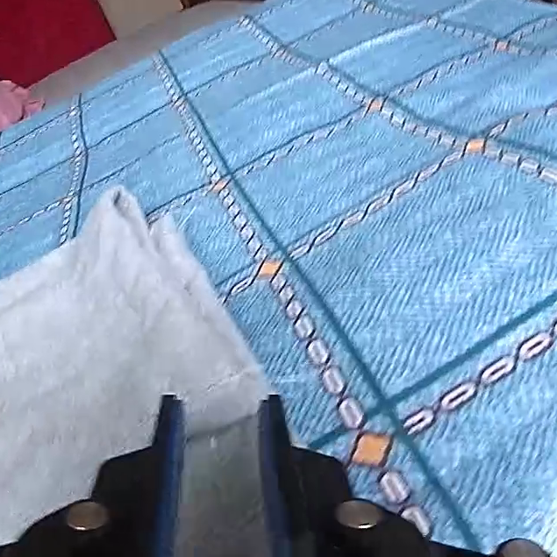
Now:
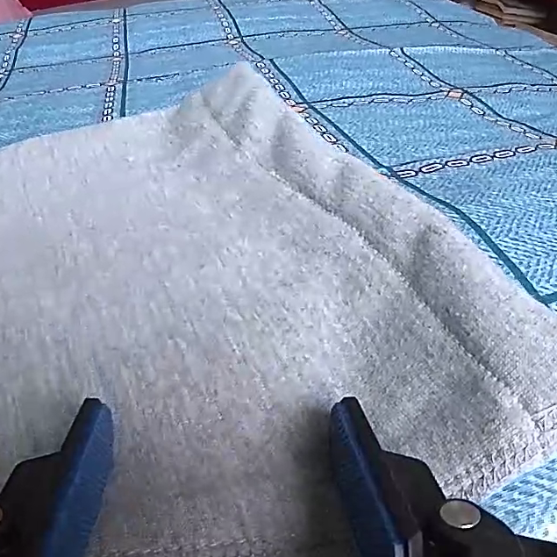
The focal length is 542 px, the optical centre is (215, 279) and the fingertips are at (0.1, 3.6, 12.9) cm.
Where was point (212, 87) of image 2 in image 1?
[95, 220]
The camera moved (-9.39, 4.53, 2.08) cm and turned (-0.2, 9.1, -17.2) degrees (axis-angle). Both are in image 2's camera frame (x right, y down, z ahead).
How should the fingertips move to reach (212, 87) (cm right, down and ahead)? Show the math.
Same point in image 1: (95, 220)
Lens distortion: small
With the camera's turn undone = (95, 220) rotated by (0.2, -9.1, 17.2) degrees = (27, 168)
Shift in x = 27 - 212 = -185 px
Pixels from centre = 27 - 215 = -188 px
Depth = (focal length · move right - pixels from centre · move ahead) / shift = (542 · (-9.39) - (-188) · 2.08) / (-185) = (-5089.38 - (-391.04)) / (-185) = -4698.34 / (-185) = 25.4 cm
Right of the camera ≈ -0.1 cm
Down from the camera ≈ -9.4 cm
Offset = (right, down, depth) - fingertips = (-0.1, -9.4, 25.4) - (0.1, 3.6, 12.9) = (-0.2, -13.0, 12.5) cm
Between the fingers? no
